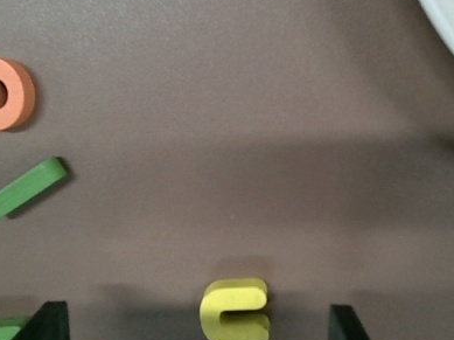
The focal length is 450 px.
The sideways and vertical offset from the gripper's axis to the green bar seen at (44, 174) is 2.1 in to the left and 2.1 in up.
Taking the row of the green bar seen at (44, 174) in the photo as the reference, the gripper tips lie below it.
